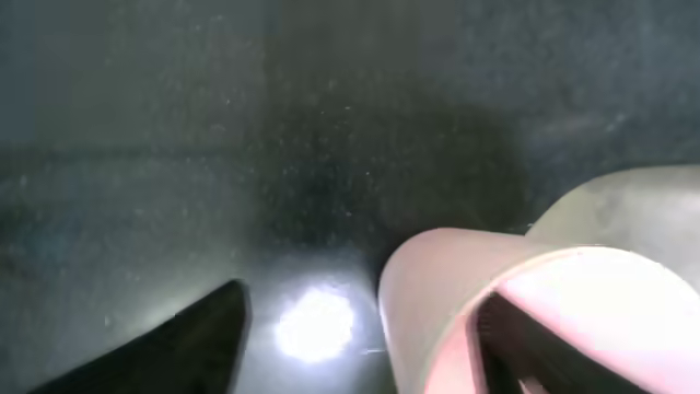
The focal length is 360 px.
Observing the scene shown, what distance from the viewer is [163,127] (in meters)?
0.144

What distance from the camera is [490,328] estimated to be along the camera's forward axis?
0.085 meters

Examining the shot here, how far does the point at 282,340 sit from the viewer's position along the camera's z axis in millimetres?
158

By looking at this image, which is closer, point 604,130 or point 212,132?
point 212,132

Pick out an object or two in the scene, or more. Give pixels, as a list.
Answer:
- pink cup (438,296)

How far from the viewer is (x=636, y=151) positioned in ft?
0.599

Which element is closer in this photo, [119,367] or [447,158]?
[119,367]

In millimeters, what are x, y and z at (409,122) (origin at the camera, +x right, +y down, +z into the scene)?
(31, -35, 161)

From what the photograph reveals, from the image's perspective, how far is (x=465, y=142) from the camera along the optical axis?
166 millimetres

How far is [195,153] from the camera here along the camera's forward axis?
5.78 inches

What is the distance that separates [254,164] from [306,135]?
2.6cm

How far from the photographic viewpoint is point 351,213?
0.160m

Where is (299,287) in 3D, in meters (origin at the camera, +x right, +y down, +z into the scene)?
(-0.019, 0.040, 0.158)

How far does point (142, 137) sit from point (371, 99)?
0.318 feet

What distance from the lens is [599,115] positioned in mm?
178

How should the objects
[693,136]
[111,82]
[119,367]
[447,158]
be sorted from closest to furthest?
[119,367]
[111,82]
[447,158]
[693,136]

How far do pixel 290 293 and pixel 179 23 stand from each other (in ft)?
0.399

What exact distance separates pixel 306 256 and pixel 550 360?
0.107 meters
